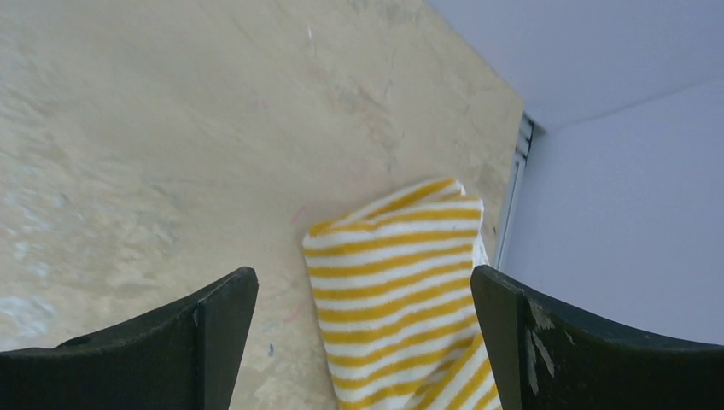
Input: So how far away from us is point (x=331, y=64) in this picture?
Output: approximately 331 mm
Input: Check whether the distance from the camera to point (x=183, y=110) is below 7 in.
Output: no
